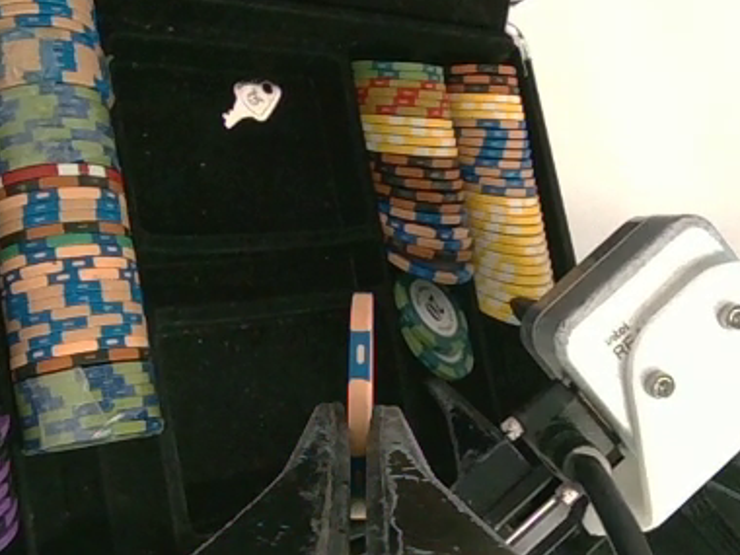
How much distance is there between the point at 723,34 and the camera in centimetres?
57.6

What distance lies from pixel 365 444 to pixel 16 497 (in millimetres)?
144

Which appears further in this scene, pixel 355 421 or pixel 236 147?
pixel 236 147

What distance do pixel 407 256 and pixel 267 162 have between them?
65 millimetres

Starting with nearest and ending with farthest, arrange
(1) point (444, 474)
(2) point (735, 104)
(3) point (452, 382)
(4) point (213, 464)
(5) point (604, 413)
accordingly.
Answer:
(5) point (604, 413) < (4) point (213, 464) < (1) point (444, 474) < (3) point (452, 382) < (2) point (735, 104)

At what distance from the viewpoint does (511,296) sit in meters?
0.348

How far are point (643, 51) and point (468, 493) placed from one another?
38.1 cm

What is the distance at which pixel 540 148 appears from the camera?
381 mm

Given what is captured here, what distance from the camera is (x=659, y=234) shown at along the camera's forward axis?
167mm

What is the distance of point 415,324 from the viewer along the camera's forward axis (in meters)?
0.323

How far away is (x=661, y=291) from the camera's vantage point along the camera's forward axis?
164 millimetres

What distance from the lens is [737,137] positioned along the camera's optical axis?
56.1cm

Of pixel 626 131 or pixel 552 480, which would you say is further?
pixel 626 131

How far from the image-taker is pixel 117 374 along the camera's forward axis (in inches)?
9.18

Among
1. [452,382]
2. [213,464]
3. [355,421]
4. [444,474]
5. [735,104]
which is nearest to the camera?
[355,421]

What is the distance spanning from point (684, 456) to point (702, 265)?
38 millimetres

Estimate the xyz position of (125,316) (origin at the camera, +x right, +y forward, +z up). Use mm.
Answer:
(-70, 239, -11)

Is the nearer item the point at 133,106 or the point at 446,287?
the point at 133,106

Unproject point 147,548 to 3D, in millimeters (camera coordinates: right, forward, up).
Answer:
(-69, 255, -84)

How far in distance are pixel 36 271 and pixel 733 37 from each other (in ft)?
1.706

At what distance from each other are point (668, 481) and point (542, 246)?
20.6 centimetres

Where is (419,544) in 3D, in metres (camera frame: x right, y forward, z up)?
(0.005, 0.083, -0.027)

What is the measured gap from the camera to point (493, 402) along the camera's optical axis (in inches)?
13.64
